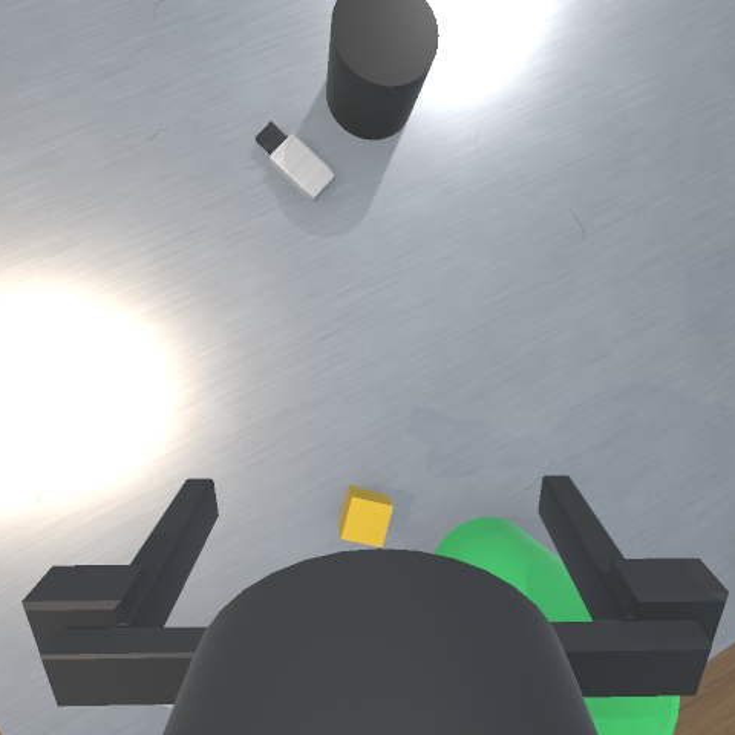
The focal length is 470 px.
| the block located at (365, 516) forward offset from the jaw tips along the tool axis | 8.3 cm |
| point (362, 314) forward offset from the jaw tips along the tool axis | 13.7 cm |
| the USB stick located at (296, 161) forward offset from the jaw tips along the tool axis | 14.9 cm |
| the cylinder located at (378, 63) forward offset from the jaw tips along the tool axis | 12.5 cm |
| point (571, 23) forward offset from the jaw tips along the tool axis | 21.2 cm |
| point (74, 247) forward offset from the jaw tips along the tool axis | 12.7 cm |
